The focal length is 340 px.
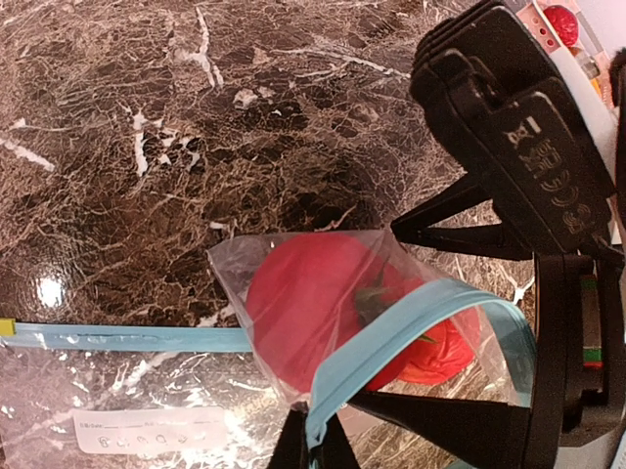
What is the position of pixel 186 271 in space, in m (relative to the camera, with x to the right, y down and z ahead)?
(-0.063, 0.019, 0.172)

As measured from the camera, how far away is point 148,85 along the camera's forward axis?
174mm

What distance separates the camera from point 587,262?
3.18 inches

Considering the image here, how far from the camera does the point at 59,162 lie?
0.493ft

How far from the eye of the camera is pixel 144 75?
0.173m

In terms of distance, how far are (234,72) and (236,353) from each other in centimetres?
17.1

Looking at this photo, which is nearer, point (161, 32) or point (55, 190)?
point (55, 190)

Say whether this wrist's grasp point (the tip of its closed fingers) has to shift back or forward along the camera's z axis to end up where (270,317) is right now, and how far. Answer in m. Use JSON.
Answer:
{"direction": "forward", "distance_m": 0.040}

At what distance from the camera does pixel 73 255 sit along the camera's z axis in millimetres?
150

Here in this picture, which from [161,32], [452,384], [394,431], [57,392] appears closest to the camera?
[57,392]

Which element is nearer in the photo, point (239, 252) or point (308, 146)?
point (239, 252)

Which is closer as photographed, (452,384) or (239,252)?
(239,252)

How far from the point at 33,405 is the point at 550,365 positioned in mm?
233

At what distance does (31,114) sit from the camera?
14.4cm

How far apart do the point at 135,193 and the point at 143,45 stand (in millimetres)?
100

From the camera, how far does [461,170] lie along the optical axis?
0.846 feet

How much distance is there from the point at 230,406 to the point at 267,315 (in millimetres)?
79

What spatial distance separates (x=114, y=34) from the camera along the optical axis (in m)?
0.167

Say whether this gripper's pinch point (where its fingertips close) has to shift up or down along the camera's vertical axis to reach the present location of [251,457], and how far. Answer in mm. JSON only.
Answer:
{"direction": "down", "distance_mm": 79}

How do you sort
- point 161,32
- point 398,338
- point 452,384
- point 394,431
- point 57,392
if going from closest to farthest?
point 398,338, point 57,392, point 161,32, point 394,431, point 452,384

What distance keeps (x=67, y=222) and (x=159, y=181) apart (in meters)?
0.058

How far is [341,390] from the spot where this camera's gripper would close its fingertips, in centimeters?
2.6

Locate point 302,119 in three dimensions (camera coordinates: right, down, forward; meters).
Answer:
(-0.001, -0.075, 0.208)

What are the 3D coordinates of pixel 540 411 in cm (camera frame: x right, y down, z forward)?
(6.1, 4.6, 6.4)

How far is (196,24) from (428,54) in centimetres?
19.8

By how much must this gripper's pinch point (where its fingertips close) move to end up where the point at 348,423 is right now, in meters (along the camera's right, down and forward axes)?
(0.026, 0.069, 0.102)

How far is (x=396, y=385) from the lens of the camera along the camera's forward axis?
0.211m
